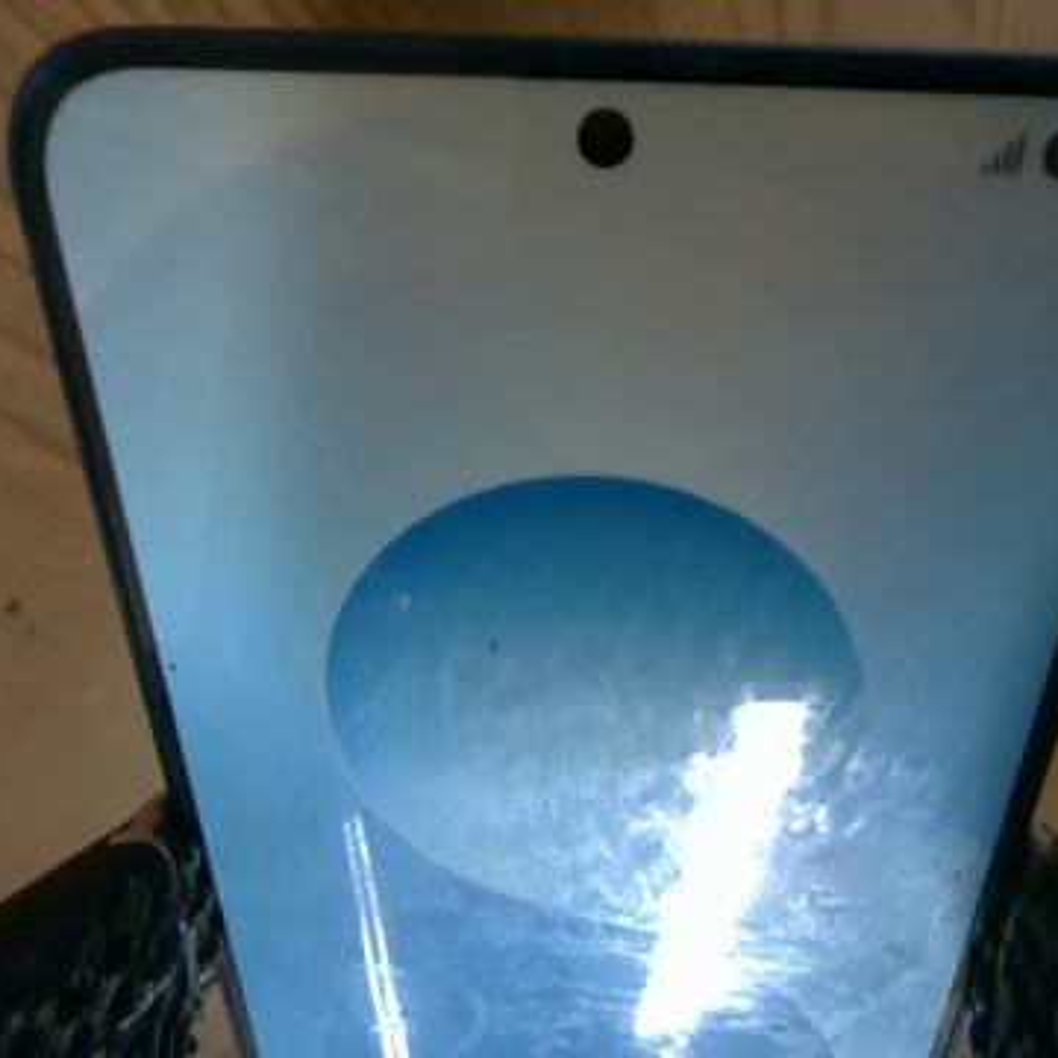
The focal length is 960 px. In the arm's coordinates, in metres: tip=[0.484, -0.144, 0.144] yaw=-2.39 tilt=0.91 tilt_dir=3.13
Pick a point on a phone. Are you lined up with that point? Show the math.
Phone: at (615, 357)
Where the gripper would land, going straight down: (597, 867)
Gap right in the image ~ 0.016 m
Gap up in the image ~ 0.049 m
Image right, in the arm's axes = (cos(yaw), sin(yaw)) = (cos(-2.39), sin(-2.39)) = (-0.731, -0.683)
Image up, in the arm's axes = (-sin(yaw), cos(yaw)) = (0.683, -0.731)
Move = gap right * image right + gap up * image up = 0.016 * (-0.731, -0.683) + 0.049 * (0.683, -0.731) = (0.022, -0.047) m
Target = tip + move = (0.484, -0.144) + (0.022, -0.047) = (0.506, -0.191) m
Length of the move = sqrt(0.022**2 + (-0.047)**2) = 0.052 m
Lined up (within 0.02 m)? 0.052 >= 0.02, so no
